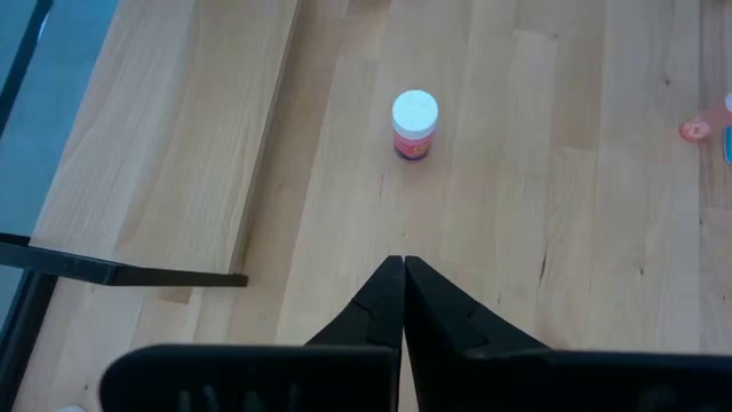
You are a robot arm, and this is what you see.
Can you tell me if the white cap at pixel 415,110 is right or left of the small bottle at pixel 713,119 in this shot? left
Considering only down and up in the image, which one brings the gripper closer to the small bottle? up
